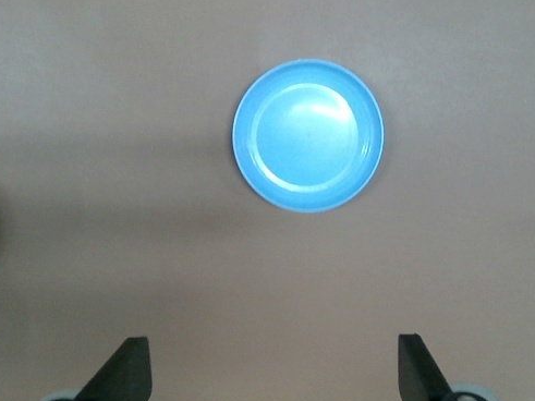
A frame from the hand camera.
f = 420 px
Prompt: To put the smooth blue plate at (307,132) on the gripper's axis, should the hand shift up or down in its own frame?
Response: up

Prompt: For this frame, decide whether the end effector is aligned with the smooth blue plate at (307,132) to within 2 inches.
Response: nope

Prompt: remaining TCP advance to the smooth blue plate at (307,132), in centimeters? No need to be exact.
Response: 41 centimeters

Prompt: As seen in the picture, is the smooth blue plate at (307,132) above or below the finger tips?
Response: above

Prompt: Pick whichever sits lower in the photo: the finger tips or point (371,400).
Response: point (371,400)

